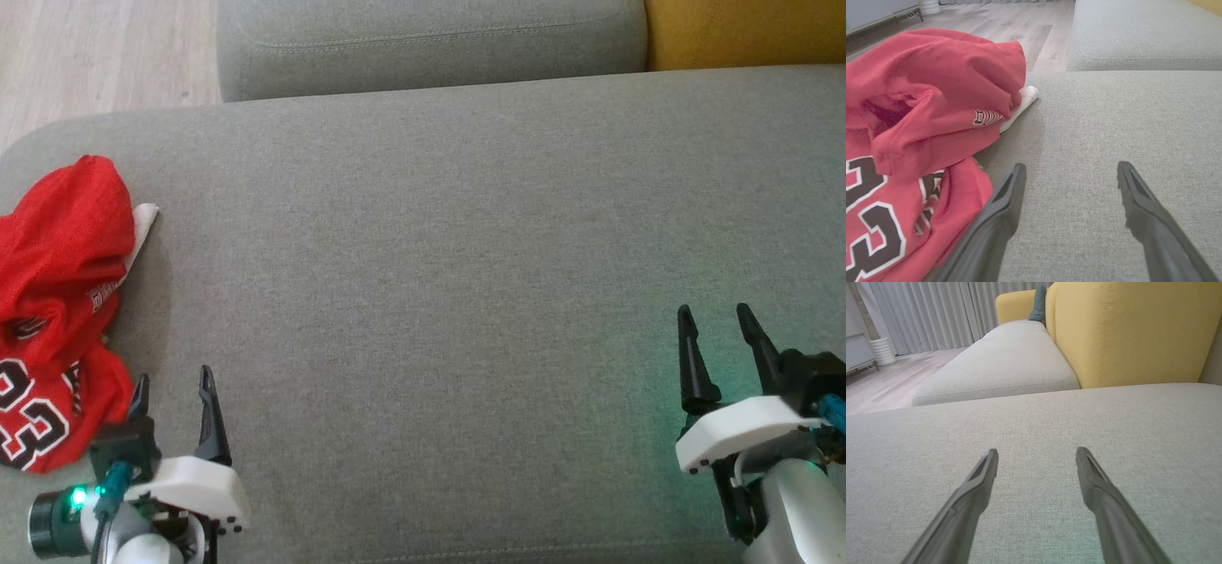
Nearer to camera: the garment @ x=896, y=130, or the point at x=884, y=26? -> the garment @ x=896, y=130
Nearer to camera: the point at x=966, y=21, or the point at x=1017, y=147? -> the point at x=1017, y=147
Nearer to camera: the point at x=1000, y=116, or the point at x=1036, y=25? -> the point at x=1000, y=116
Nearer to camera: the point at x=1013, y=148, or the point at x=1053, y=31? -> the point at x=1013, y=148
